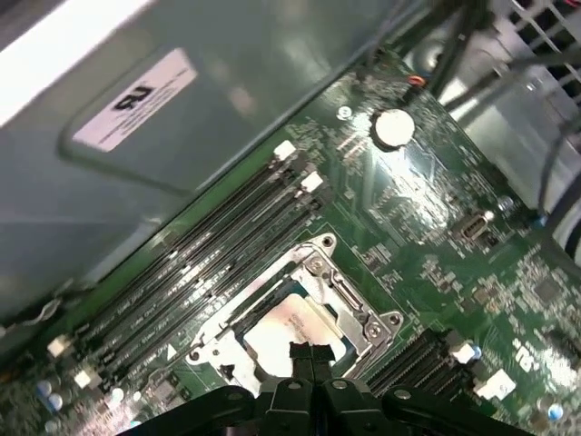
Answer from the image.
**Question:** Estimate the real-world distance between the surface at <518, 31> and the surface at <534, 286>.
**Answer:** 14.5 centimeters.

**Question:** What distance is the surface at <215, 185> from the camera at?
**Answer:** 19.5 centimeters.

**Question:** I want to know how far the surface at <381, 291> is from the camera.
**Answer:** 19.8 centimeters.

**Question:** Compute the depth of the surface at <518, 31> in camera coordinates.
**Answer:** 20.2 centimeters.

**Question:** I want to know how far the surface at <50, 310> is from the camera.
**Answer:** 17.4 centimeters.

**Question:** What is the depth value of the surface at <76, 322>?
**Answer:** 19.4 centimeters.

**Question:** What's the distance from my viewpoint to the surface at <353, 153>?
**Answer:** 19.7 centimeters.

